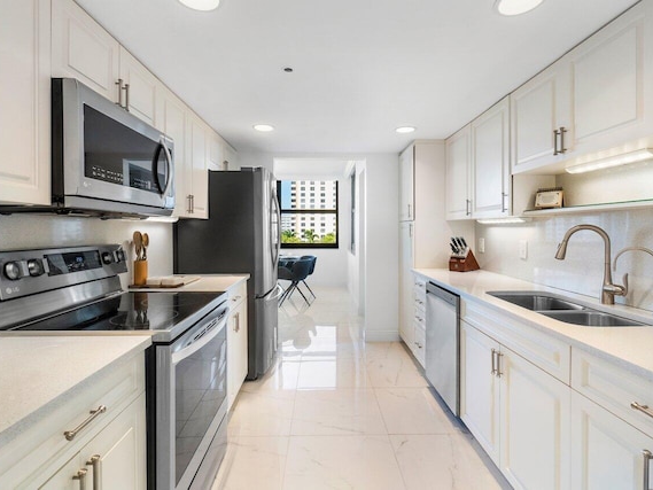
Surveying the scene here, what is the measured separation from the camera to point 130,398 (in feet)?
3.90

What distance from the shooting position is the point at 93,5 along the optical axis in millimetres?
1444

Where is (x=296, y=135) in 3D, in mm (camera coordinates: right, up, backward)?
(-273, 1005, -3334)

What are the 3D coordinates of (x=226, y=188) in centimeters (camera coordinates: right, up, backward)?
(-83, 47, -302)

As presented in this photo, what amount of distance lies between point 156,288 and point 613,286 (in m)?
2.49

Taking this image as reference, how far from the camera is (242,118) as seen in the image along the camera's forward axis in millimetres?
2848

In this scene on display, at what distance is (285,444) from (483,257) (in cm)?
229

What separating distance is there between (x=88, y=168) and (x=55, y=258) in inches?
21.1

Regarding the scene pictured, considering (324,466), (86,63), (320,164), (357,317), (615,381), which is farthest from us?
(320,164)

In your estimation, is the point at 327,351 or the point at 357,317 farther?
the point at 357,317

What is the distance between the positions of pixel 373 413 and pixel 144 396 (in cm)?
167

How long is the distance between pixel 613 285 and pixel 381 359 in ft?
7.21

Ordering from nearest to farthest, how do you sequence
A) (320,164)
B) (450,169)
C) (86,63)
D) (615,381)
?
(615,381)
(86,63)
(450,169)
(320,164)

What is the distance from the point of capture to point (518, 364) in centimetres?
162

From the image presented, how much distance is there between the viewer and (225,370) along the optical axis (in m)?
2.14

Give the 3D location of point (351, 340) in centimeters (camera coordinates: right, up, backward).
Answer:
(29, -110, -416)

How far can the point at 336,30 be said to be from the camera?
5.27 ft

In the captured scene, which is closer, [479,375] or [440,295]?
[479,375]

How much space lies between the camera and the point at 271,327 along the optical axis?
10.4 feet

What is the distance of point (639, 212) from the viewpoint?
165cm

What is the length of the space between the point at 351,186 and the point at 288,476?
18.2 feet

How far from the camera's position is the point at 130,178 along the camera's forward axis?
163 centimetres

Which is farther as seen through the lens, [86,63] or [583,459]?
[86,63]
